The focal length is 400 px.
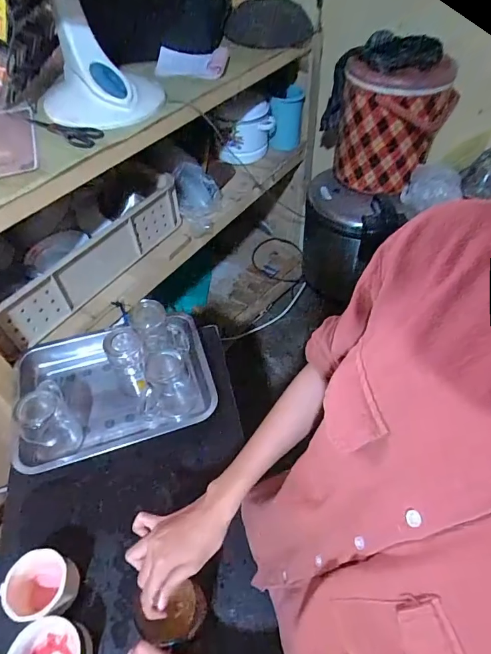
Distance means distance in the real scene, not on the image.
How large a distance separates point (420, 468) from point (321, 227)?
1041 mm

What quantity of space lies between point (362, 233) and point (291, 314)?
2.090ft

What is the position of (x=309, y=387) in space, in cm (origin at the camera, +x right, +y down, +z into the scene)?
(8.1, 7.6, 50.4)

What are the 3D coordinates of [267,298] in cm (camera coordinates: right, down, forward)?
(9.6, -12.5, 172.9)

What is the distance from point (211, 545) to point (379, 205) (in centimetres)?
104.5

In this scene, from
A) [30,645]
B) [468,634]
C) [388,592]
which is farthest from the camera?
[30,645]

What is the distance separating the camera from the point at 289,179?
1.651 metres

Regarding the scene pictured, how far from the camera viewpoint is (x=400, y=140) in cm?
114.4

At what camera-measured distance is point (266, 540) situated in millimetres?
496

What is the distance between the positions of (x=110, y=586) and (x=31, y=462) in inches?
9.05

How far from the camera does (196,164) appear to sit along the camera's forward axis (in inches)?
46.30

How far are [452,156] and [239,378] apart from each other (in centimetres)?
102.9

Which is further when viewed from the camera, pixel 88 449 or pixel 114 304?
pixel 114 304

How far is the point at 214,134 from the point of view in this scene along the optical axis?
3.678 ft

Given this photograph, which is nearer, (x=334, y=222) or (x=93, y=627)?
(x=93, y=627)

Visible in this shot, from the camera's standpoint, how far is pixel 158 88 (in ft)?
3.218

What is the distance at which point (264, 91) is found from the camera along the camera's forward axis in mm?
1236

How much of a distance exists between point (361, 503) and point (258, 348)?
1.377 metres

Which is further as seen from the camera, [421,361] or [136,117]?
[136,117]

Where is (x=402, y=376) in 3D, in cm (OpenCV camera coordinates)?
(11.0, 3.5, 27.9)

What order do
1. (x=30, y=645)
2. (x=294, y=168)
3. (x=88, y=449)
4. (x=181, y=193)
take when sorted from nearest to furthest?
(x=30, y=645)
(x=88, y=449)
(x=181, y=193)
(x=294, y=168)

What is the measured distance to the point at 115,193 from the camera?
3.395ft

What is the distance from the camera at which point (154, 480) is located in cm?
64.7
